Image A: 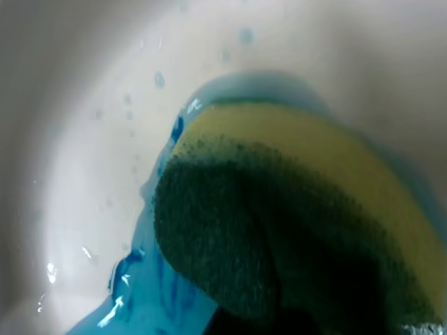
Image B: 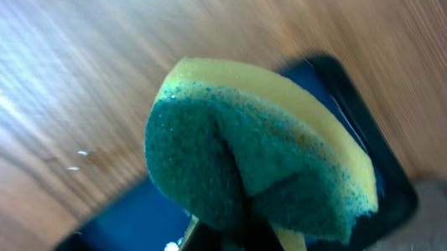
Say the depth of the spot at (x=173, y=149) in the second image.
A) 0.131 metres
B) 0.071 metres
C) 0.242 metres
B) 0.071 metres
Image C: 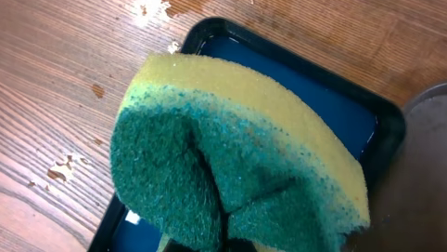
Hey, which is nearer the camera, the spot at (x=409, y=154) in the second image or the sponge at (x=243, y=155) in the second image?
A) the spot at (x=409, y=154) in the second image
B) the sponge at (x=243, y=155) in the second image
B) the sponge at (x=243, y=155) in the second image
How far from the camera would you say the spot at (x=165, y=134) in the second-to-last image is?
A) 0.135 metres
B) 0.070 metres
B) 0.070 metres
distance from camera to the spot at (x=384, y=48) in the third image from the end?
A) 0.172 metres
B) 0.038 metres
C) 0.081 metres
C) 0.081 metres
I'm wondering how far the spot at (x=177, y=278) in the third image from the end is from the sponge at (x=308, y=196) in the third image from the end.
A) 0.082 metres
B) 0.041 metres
B) 0.041 metres
